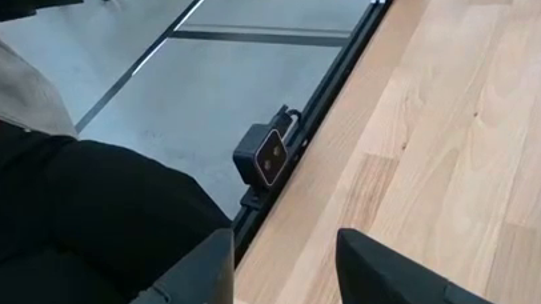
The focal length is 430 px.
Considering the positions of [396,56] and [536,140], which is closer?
[536,140]

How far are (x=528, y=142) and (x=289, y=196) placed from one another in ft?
0.694

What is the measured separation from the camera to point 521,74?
43.7cm

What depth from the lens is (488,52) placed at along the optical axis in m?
0.473

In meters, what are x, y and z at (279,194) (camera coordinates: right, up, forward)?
(0.008, -0.041, 0.416)

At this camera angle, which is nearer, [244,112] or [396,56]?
[396,56]

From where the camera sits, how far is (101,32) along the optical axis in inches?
105.61

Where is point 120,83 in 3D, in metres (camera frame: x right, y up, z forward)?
(-0.768, 0.349, 2.195)

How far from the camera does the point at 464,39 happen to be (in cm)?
49.7

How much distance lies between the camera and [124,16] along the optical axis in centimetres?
276.5

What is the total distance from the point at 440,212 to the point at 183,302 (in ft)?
1.078

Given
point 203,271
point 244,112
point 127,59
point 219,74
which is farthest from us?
point 127,59

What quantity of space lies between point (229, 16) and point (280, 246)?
6.995 ft

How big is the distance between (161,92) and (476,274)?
188.0cm

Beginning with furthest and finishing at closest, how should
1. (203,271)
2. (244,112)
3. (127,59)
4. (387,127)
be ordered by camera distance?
(127,59) → (244,112) → (387,127) → (203,271)

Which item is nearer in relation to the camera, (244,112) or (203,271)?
(203,271)

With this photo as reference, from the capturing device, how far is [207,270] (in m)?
0.077

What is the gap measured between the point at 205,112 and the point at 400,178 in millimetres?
1494

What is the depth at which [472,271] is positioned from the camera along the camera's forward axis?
31.4 centimetres

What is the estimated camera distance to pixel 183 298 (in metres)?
0.066

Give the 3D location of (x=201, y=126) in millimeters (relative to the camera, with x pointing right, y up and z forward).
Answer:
(-282, 104, 1765)

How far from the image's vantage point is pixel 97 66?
2.376 metres

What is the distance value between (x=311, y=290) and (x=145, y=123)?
66.09 inches
